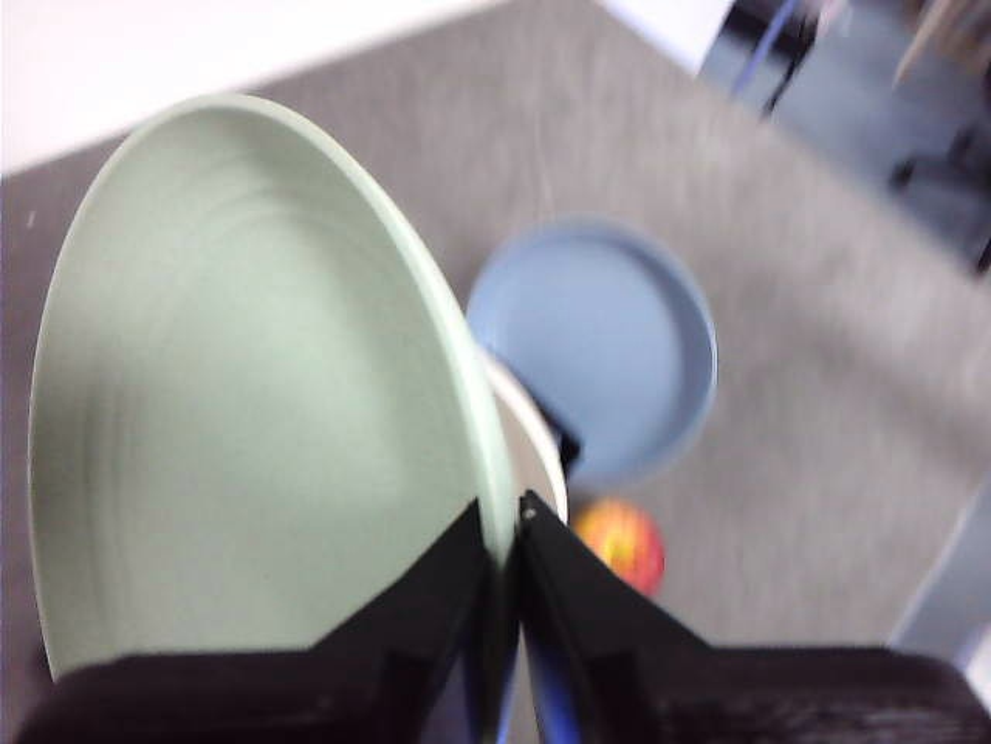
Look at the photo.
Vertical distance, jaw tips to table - 384 mm
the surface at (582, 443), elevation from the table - 62 mm
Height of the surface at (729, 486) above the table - 0 mm
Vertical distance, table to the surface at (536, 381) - 58 mm
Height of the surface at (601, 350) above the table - 98 mm
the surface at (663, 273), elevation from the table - 170 mm
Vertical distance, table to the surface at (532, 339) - 77 mm
